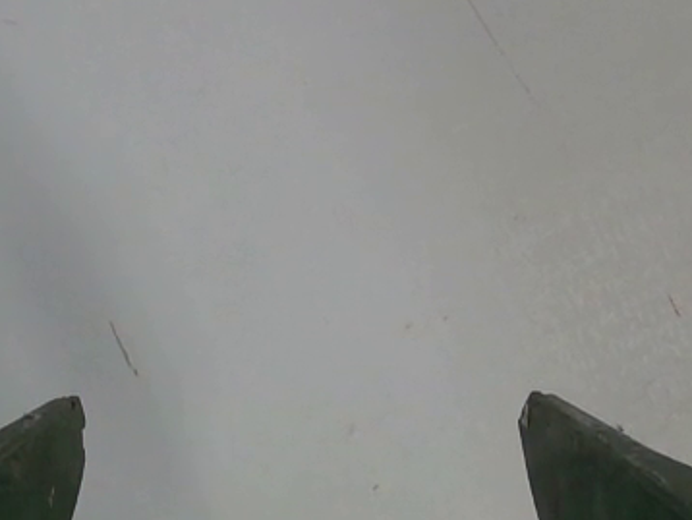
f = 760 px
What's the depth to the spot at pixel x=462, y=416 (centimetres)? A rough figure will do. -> Roughly 33 cm
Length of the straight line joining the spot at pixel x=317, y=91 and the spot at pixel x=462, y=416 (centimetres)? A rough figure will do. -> Roughly 15 cm
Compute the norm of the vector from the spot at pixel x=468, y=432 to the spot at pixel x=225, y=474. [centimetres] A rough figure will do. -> Roughly 11 cm
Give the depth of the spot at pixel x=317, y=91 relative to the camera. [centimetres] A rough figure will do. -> Roughly 32 cm
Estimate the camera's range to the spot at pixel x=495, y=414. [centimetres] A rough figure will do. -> Roughly 33 cm
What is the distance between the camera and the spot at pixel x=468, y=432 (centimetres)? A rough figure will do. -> Roughly 33 cm
